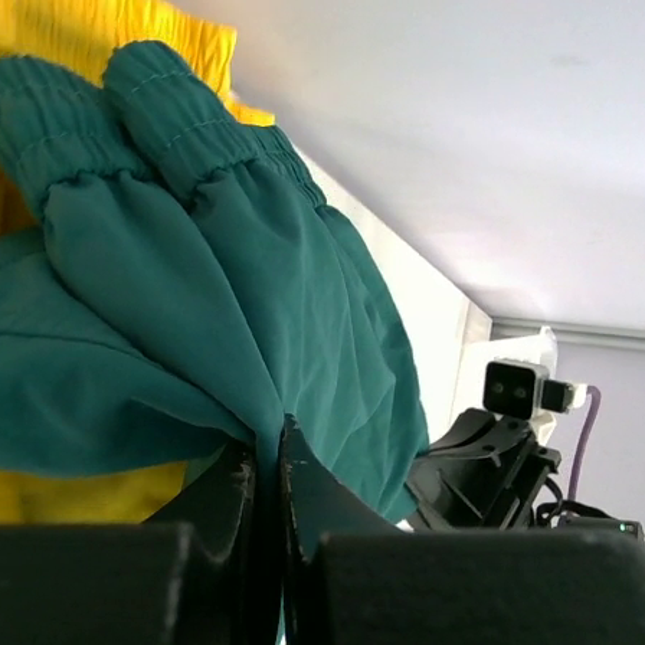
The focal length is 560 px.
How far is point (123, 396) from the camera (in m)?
0.128
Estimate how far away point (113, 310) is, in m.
0.132
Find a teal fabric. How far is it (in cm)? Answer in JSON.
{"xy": [190, 301], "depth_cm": 13.1}
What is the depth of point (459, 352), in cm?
78.8
